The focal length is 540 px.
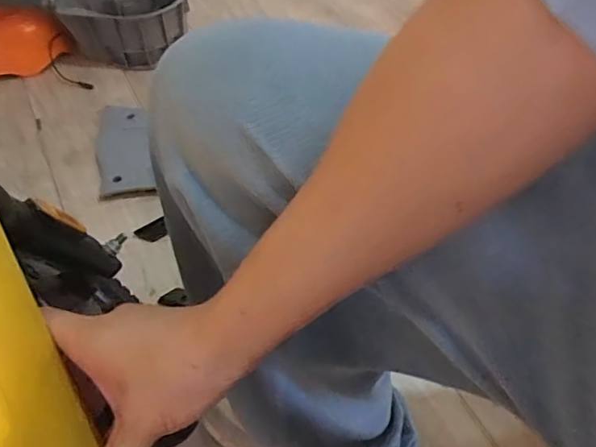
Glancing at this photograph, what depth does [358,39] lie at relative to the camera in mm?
297

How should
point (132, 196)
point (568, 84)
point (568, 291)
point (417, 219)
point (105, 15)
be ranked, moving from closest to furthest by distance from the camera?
point (568, 84)
point (417, 219)
point (568, 291)
point (132, 196)
point (105, 15)

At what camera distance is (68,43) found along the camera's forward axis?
109.9 cm

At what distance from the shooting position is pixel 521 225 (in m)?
0.28

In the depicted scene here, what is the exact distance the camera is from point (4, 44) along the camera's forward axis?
3.419 ft

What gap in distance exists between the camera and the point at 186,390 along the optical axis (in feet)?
0.94

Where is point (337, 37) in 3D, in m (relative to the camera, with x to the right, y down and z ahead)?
(0.023, -0.105, 0.301)

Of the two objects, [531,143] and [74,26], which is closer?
[531,143]

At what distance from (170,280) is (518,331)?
0.62m

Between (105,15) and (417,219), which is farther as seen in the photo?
(105,15)

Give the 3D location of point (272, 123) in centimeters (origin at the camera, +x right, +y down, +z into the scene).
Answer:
(-1.3, -5.1, 27.5)

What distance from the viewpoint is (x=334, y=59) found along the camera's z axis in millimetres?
289

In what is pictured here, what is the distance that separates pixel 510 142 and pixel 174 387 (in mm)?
204

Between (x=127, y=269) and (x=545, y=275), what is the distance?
2.161 ft

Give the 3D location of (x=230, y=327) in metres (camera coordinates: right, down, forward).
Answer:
(-0.034, 0.053, 0.274)

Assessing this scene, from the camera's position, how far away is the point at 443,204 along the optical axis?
0.746 ft

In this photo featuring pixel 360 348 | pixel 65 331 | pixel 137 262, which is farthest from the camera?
pixel 137 262

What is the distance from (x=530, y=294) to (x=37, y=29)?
42.91 inches

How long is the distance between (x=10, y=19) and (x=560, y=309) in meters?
1.10

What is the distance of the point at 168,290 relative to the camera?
0.80 meters

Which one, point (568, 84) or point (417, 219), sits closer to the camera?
point (568, 84)

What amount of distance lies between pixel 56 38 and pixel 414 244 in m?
1.06

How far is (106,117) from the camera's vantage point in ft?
3.27
